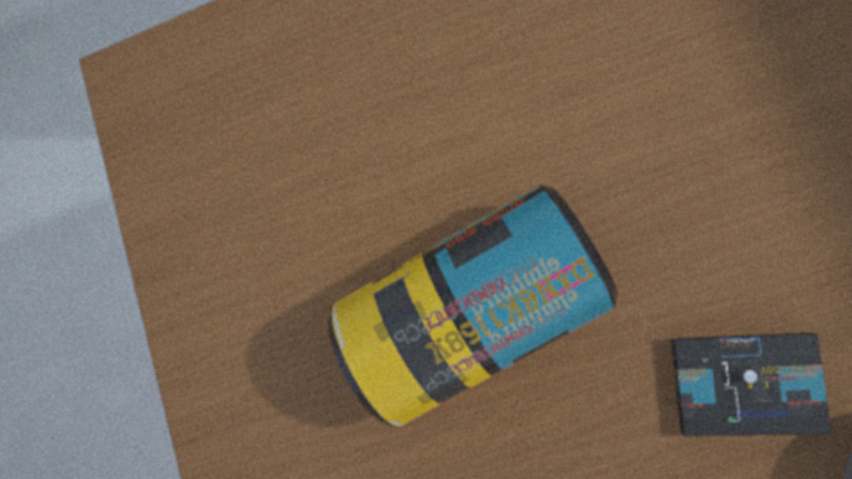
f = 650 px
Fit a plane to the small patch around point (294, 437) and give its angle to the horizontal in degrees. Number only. 0
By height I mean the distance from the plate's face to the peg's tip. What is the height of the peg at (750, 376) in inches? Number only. 0.3
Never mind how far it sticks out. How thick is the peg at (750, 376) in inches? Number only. 0.2
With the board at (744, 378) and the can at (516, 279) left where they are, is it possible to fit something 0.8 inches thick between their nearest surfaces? Yes.
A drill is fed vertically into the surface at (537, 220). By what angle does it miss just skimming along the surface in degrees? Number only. 61
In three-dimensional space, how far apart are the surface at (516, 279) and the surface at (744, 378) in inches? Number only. 4.7
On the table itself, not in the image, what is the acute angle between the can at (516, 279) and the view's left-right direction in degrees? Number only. 29
